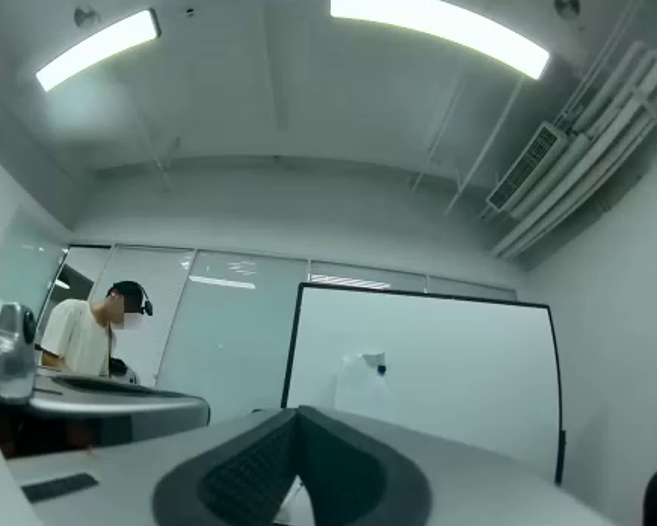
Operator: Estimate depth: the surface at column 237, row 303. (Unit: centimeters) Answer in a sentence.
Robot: The range from the camera to the surface at column 237, row 303 is 170.7 cm.
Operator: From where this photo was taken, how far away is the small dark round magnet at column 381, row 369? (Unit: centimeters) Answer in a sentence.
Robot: From the lens, the small dark round magnet at column 381, row 369 is about 71.9 cm away.
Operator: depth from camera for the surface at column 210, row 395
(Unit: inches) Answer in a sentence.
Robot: Relative to the camera, the surface at column 210, row 395 sits at a depth of 52.0 in.
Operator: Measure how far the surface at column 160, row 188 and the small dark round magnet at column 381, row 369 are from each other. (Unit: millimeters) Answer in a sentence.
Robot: The estimated distance from the small dark round magnet at column 381, row 369 to the surface at column 160, row 188 is 2938 mm.
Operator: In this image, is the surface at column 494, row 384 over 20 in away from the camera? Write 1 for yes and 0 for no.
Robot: 1
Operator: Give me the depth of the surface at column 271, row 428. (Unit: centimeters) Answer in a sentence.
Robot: The distance from the camera to the surface at column 271, row 428 is 7.5 cm.
